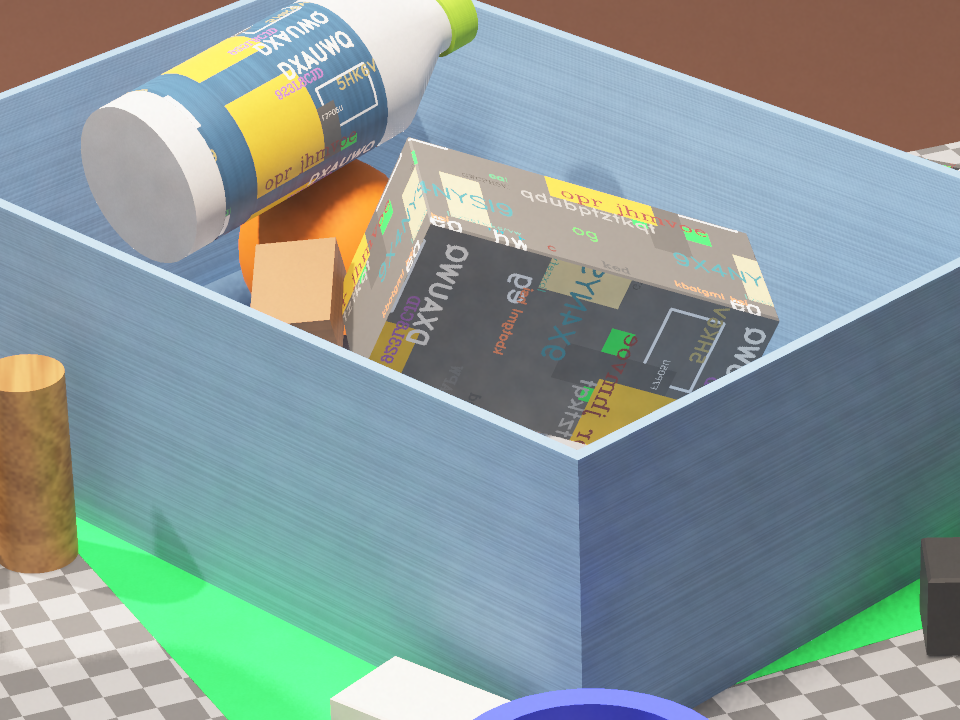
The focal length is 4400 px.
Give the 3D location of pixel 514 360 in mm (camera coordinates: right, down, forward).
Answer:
(13, 0, 1606)

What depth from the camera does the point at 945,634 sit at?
1.555m

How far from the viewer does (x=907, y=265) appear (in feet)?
5.476

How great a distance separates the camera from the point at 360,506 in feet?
5.046

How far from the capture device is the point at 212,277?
1840mm

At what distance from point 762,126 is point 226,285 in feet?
0.861

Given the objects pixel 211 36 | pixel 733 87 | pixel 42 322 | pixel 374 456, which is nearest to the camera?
pixel 374 456

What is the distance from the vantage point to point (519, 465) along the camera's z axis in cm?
146.7

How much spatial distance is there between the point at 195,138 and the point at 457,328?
0.133 meters

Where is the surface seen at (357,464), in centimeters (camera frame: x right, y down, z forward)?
(-4.3, 3.6, 153.1)

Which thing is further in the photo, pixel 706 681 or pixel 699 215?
pixel 699 215

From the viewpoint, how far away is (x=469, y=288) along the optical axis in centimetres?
158.6

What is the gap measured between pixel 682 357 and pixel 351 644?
165 mm

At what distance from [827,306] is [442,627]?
25.9cm

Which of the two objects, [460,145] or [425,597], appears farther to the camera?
[460,145]

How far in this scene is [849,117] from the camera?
11.524ft

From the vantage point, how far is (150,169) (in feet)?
5.433
